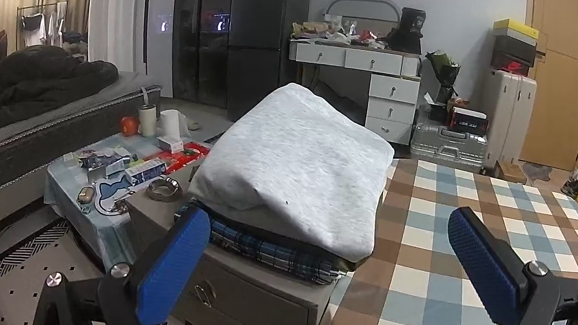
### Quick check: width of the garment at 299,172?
8.0 inches.

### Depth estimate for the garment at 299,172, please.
11.7 inches.

